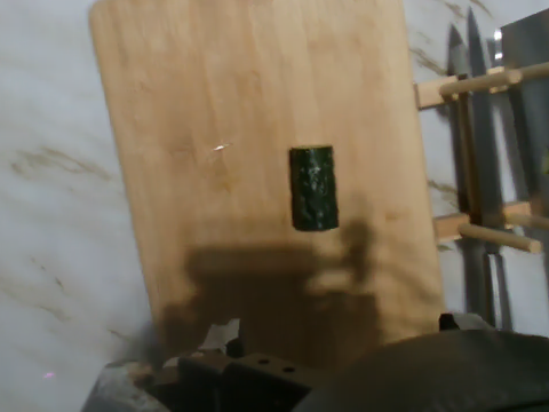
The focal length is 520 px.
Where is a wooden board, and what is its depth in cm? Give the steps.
Location: (243, 79)
Edge pixels: (129, 197), (422, 154)
Apparent span = √((422 − 129)² + (197 − 154)²) = 296 px
Real span ≈ 23.3 cm
Distance from the camera = focal length × real span / apparent span = 520 × 23.3 / 296 = 40.9 cm
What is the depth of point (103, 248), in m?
0.414
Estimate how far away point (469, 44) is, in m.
0.392
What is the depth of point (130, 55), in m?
0.385
